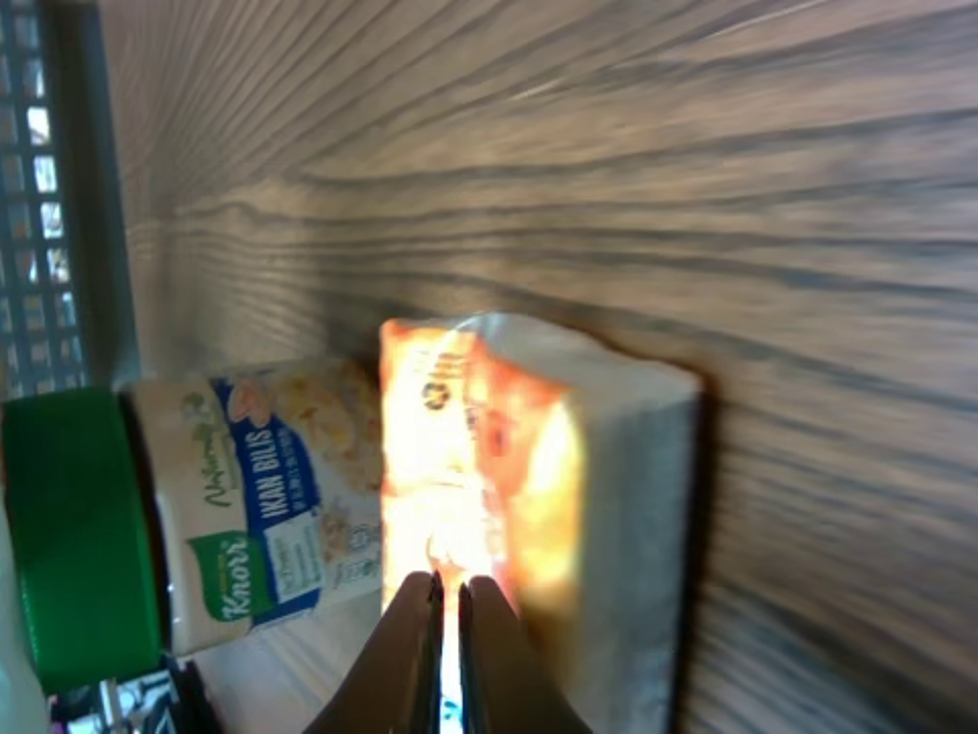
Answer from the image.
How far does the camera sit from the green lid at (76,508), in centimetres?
It's roughly 12.6 cm from the lens.

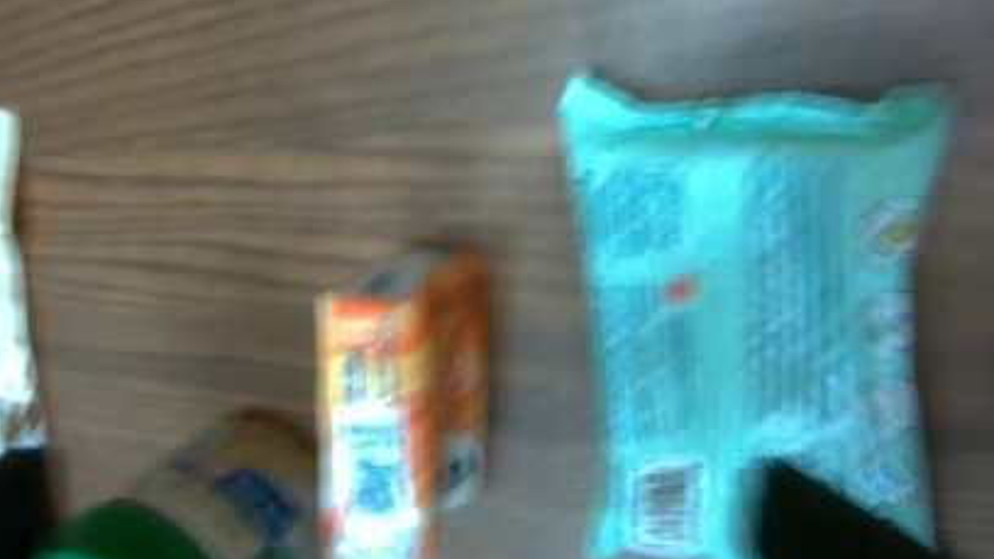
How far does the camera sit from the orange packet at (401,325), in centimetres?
It's roughly 18.2 cm from the lens.

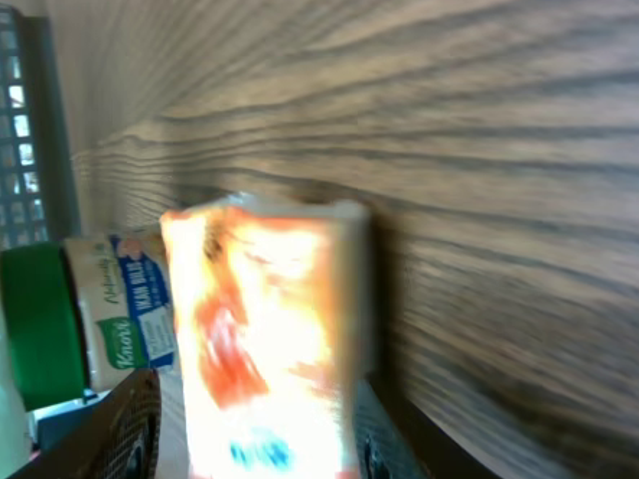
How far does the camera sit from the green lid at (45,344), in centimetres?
It's roughly 16.6 cm from the lens.

